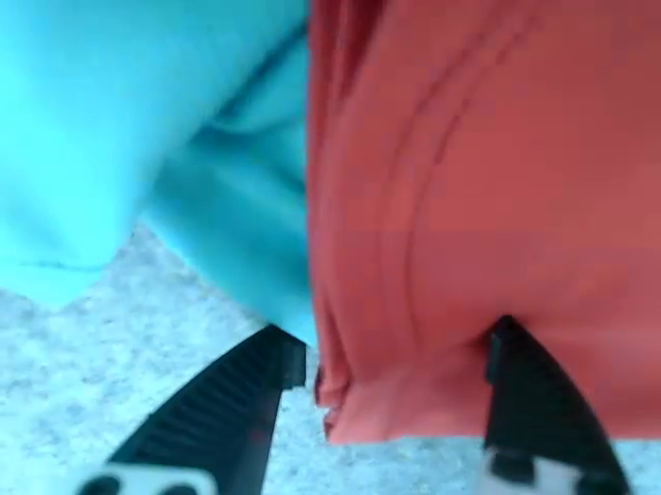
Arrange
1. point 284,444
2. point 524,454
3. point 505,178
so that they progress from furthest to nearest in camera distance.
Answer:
1. point 284,444
2. point 505,178
3. point 524,454

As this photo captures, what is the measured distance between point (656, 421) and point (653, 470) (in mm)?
75

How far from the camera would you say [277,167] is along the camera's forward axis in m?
0.099

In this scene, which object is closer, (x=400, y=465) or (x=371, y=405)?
(x=371, y=405)

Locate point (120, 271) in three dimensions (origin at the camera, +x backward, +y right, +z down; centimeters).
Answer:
(-9.7, -4.3, 0.5)

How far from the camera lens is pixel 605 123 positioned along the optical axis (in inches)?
3.82

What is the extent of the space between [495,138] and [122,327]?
0.092 metres

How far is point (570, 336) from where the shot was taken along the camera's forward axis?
0.124 meters

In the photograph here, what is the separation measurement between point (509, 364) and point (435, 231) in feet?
0.111

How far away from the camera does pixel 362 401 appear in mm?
128

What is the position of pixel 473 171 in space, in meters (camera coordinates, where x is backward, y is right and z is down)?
(-0.100, 0.031, -0.017)

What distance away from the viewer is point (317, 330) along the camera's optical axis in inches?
4.52

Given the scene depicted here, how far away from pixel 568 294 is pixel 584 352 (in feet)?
0.065

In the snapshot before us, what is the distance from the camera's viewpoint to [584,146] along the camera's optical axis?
0.325 feet

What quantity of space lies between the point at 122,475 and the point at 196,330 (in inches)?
1.54

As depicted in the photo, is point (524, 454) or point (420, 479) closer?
point (524, 454)

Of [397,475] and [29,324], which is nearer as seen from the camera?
[29,324]

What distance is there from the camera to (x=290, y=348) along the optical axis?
11.4 centimetres

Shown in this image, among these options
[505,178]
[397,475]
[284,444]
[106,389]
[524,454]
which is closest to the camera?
[524,454]

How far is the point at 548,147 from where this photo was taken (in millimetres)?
99

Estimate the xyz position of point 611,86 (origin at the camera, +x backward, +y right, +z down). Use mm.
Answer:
(-93, 57, -33)

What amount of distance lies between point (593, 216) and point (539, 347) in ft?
0.107

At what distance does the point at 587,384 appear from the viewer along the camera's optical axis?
0.430 feet
